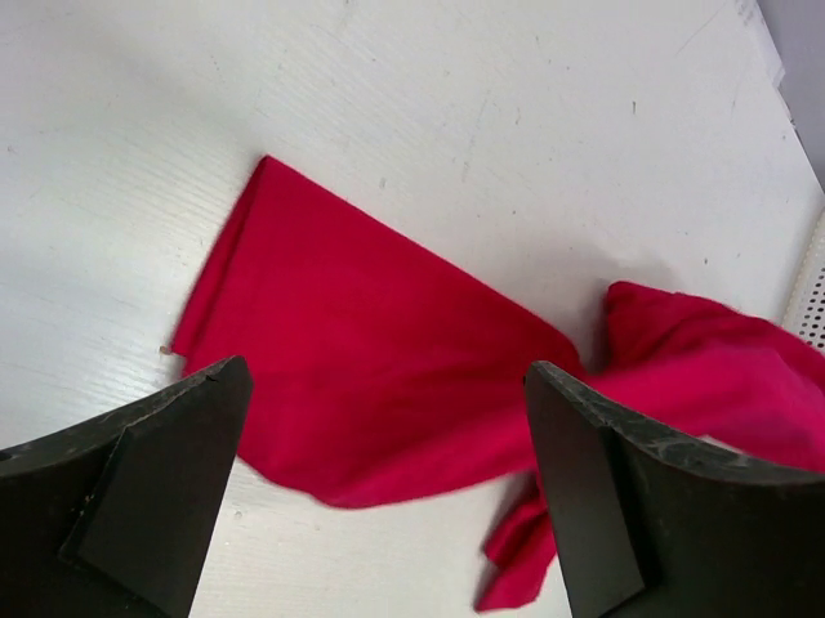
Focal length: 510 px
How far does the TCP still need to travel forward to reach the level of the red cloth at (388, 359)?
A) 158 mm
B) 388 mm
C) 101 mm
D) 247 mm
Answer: C) 101 mm
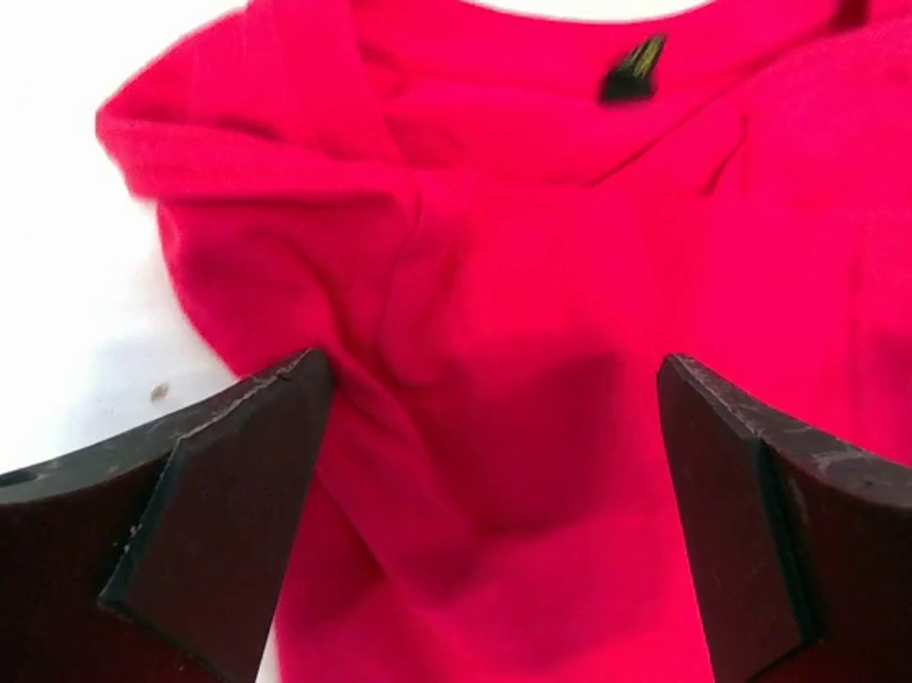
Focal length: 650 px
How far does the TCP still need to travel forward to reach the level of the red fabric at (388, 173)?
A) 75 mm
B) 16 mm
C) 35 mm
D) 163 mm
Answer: C) 35 mm
